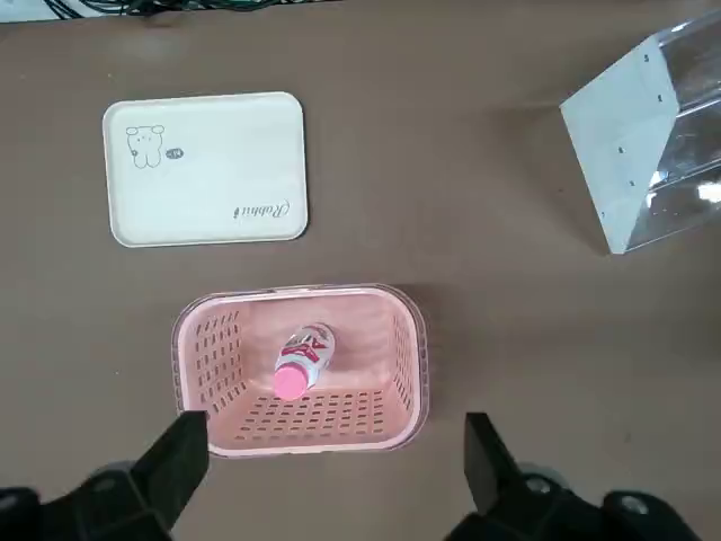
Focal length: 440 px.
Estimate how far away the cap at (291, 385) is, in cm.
47.7
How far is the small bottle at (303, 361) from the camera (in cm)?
55.0
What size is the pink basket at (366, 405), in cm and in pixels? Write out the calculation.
True span ~ 29.8 cm
Opposite edges: (174, 377), (427, 363)
Span in the image = sqrt((427 - 174)**2 + (377 - 363)**2) = 253 px
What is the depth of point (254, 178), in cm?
66.5
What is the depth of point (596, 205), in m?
0.654
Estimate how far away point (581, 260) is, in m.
0.662
